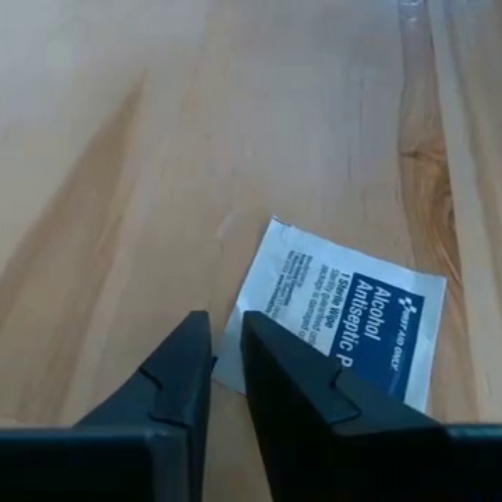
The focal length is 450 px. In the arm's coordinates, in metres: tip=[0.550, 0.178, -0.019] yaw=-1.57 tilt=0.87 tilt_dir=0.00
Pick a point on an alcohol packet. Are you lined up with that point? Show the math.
Alcohol packet: at (346, 314)
Where the gripper would land if lowered vertically: (232, 330)
Error right in the image ≈ 0.024 m
Error up in the image ≈ 0.000 m
Image right, in the arm's axes = (cos(yaw), sin(yaw)) = (cos(-1.57), sin(-1.57)) = (0.001, -1.000)
Image up, in the arm's axes = (-sin(yaw), cos(yaw)) = (1.000, 0.001)
Move = error right · image right + error up · image up = 0.024 · (0.001, -1.000) + 0.000 · (1.000, 0.001) = (0.000, -0.024) m
New position = tip + move = (0.550, 0.178) + (0.000, -0.024) = (0.550, 0.154) m
Distance to move = √(0.000² + (-0.024)²) = 0.024 m
Lined up (within 0.02 m)? 0.024 ≥ 0.02, so no
